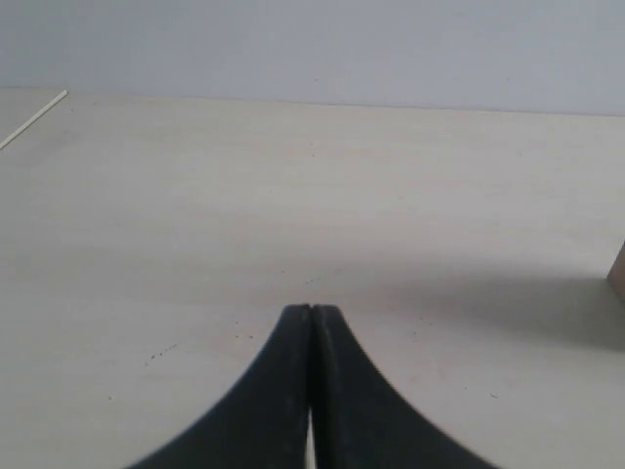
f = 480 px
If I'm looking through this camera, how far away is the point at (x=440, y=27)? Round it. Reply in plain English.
The depth of the point at (x=440, y=27) is 24 inches.
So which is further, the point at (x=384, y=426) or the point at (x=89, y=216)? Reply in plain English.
Of the pair the point at (x=384, y=426) and the point at (x=89, y=216), the one farther out is the point at (x=89, y=216).
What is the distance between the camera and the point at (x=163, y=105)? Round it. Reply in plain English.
The distance from the camera to the point at (x=163, y=105) is 26 inches.
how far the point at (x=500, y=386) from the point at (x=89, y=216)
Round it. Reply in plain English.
In the real scene, the point at (x=500, y=386) and the point at (x=89, y=216) are separated by 14 inches, point to point.
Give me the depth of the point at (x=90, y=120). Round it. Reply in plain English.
The camera's distance to the point at (x=90, y=120) comes out to 24 inches.
